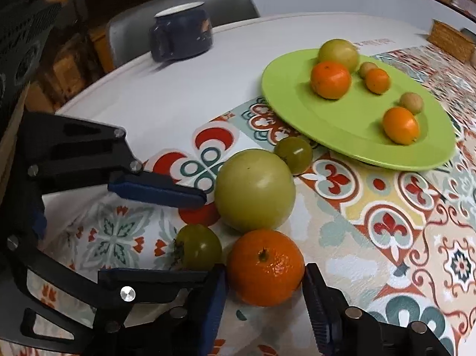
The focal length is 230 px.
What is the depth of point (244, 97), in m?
0.217
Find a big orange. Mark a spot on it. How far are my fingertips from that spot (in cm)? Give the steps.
Where the fingertips would meet: pixel (267, 271), depth ≈ 12.9 cm
Big orange: pixel (265, 263), depth ≈ 9.7 cm
Forward = object depth - fingertip depth = 9.7 - 12.9 = -3.2 cm
Right of the fingertips ≈ -0.1 cm
Down from the fingertips ≈ -1.3 cm
Total distance = sqrt(forward^2 + right^2 + down^2) = sqrt((-3.2)^2 + (-0.1)^2 + (-1.3)^2) = 3.5 cm
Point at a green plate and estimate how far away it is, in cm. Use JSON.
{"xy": [347, 124], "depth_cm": 18.8}
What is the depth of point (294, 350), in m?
0.109
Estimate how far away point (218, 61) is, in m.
0.268
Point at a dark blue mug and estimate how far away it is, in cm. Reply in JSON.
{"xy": [182, 30], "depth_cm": 23.3}
